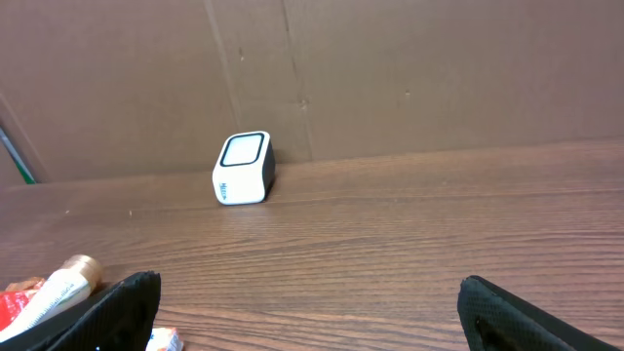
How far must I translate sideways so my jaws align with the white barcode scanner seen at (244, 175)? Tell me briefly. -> Estimate: 10.9 cm to the left.
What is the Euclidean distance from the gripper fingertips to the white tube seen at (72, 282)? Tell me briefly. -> Close to 39.0 cm.
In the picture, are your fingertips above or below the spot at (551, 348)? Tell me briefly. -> In the picture, the fingertips are above the spot at (551, 348).
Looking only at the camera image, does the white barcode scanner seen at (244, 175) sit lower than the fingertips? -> No.
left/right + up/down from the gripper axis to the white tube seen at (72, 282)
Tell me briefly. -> Shift 27.3 cm to the left and 19.2 cm down.
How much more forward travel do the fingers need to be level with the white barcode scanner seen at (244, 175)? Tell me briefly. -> The white barcode scanner seen at (244, 175): 39.7 cm.
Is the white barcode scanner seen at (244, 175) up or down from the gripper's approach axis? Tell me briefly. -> Shift down.
